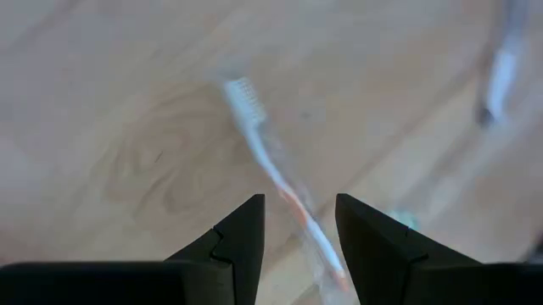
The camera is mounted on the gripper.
How far off is the pink-handled toothbrush at (264, 152) from the hand's fingertips?
A: 3.7 centimeters
B: 7.3 centimeters
C: 2.6 centimeters
D: 5.2 centimeters
Answer: B
